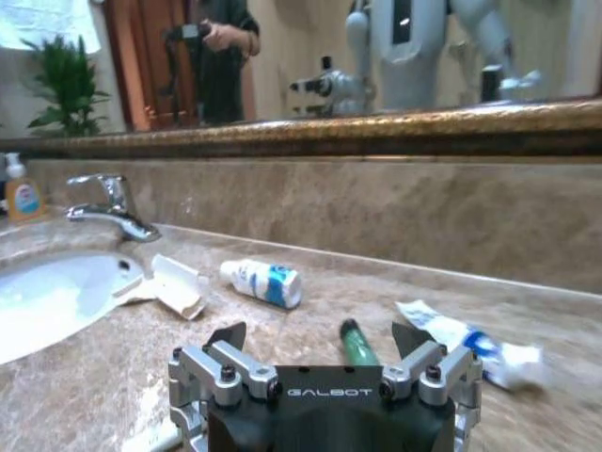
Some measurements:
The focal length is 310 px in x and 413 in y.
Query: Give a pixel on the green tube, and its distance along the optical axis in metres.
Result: (x=356, y=344), 0.33 m
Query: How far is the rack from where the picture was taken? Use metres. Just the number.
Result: Not in frame
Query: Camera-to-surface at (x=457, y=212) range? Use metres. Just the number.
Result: 0.43
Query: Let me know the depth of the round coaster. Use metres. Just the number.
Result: Not found
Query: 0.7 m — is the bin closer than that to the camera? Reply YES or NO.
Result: Not visible
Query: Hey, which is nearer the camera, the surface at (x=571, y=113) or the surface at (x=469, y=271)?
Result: surface at (x=571, y=113)
